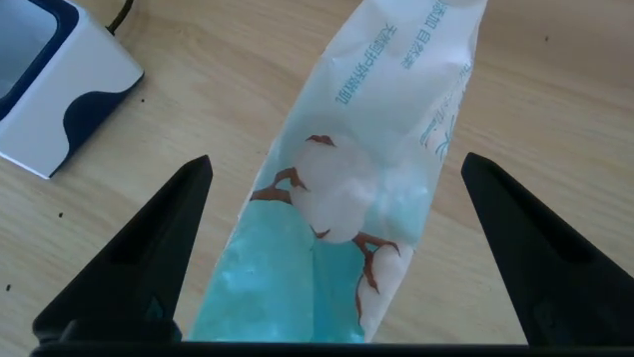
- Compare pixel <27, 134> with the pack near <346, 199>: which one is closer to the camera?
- The pack near <346, 199>
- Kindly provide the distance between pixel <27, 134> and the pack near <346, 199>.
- 21.2 centimetres
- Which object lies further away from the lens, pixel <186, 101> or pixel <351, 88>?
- Pixel <186, 101>
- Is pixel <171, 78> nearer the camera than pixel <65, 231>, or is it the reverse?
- Pixel <65, 231>
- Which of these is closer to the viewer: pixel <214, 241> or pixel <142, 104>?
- Pixel <214, 241>
